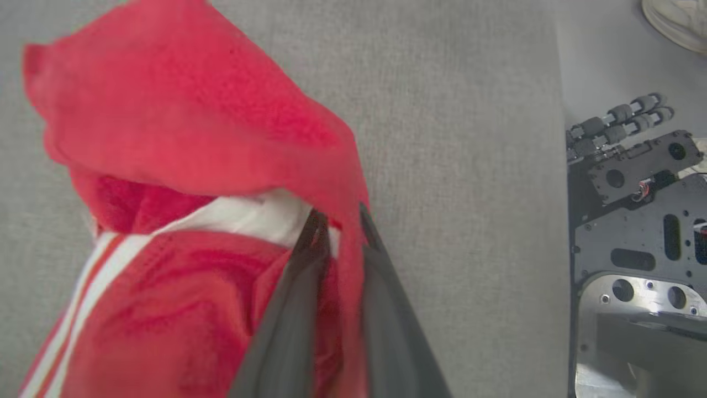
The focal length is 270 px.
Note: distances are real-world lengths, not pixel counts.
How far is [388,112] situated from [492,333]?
0.417 feet

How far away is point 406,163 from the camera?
0.482 ft

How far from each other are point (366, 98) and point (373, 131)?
2.1 cm

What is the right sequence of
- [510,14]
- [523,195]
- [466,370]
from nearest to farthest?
[466,370], [523,195], [510,14]

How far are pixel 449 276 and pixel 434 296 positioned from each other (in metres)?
0.012

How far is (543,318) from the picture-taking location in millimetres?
133

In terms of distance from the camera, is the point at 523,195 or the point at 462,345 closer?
the point at 462,345

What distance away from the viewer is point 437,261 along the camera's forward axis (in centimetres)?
13.6

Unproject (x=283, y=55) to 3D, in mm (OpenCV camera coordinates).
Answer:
(-40, -80, 160)

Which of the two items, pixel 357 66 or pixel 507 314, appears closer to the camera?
pixel 507 314

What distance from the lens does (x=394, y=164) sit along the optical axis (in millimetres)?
146

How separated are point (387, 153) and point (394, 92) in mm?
39

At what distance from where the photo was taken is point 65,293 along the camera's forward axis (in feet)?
0.412

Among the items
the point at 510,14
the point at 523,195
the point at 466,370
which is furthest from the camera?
the point at 510,14

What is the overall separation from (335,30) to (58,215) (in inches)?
7.34

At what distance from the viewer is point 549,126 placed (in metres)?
0.161

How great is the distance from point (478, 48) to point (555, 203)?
106 millimetres

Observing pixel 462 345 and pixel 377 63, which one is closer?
pixel 462 345

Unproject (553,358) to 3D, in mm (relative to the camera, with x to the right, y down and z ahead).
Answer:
(101, 85, 129)

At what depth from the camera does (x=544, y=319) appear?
5.24 inches

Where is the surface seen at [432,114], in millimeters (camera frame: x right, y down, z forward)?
(47, -43, 156)

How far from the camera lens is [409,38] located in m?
0.168

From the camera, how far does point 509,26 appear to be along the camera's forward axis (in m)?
0.177
